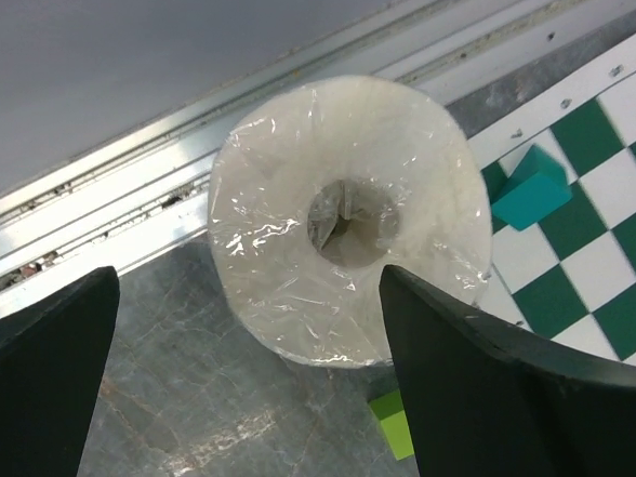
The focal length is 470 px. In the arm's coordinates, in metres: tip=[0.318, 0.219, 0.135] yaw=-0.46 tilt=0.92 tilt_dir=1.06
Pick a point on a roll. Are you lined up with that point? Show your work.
Roll: at (347, 189)
Going straight down, the gripper lands at: (245, 274)
Error right in the image ≈ 0.038 m
Error up in the image ≈ 0.031 m
Image right, in the arm's axes = (cos(yaw), sin(yaw)) = (cos(-0.46), sin(-0.46)) = (0.896, -0.444)
Image up, in the arm's axes = (-sin(yaw), cos(yaw)) = (0.444, 0.896)
Move = error right × image right + error up × image up = 0.038 × (0.896, -0.444) + 0.031 × (0.444, 0.896) = (0.048, 0.011) m
Goal = tip + move = (0.318, 0.219) + (0.048, 0.011) = (0.366, 0.230) m
Length of the move = √(0.048² + 0.011²) = 0.049 m
Lined up (within 0.02 m)? 0.049 ≥ 0.02, so no
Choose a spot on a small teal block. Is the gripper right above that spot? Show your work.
Small teal block: at (535, 193)
Going straight down, the gripper lands at: (245, 274)
Error right in the image ≈ 0.168 m
Error up in the image ≈ 0.039 m
Image right, in the arm's axes = (cos(yaw), sin(yaw)) = (cos(-0.46), sin(-0.46)) = (0.896, -0.444)
Image up, in the arm's axes = (-sin(yaw), cos(yaw)) = (0.444, 0.896)
Move = error right × image right + error up × image up = 0.168 × (0.896, -0.444) + 0.039 × (0.444, 0.896) = (0.168, -0.040) m
Goal = tip + move = (0.318, 0.219) + (0.168, -0.040) = (0.486, 0.179) m
Length of the move = √(0.168² + (-0.040)²) = 0.173 m
Lined up (within 0.02 m)? 0.173 ≥ 0.02, so no
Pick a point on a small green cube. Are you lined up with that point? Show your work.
Small green cube: at (386, 406)
Going straight down, the gripper lands at: (245, 274)
Error right in the image ≈ 0.085 m
Error up in the image ≈ -0.083 m
Image right, in the arm's axes = (cos(yaw), sin(yaw)) = (cos(-0.46), sin(-0.46)) = (0.896, -0.444)
Image up, in the arm's axes = (-sin(yaw), cos(yaw)) = (0.444, 0.896)
Move = error right × image right + error up × image up = 0.085 × (0.896, -0.444) + (-0.083) × (0.444, 0.896) = (0.039, -0.112) m
Goal = tip + move = (0.318, 0.219) + (0.039, -0.112) = (0.357, 0.107) m
Length of the move = √(0.039² + (-0.112)²) = 0.119 m
Lined up (within 0.02 m)? 0.119 ≥ 0.02, so no
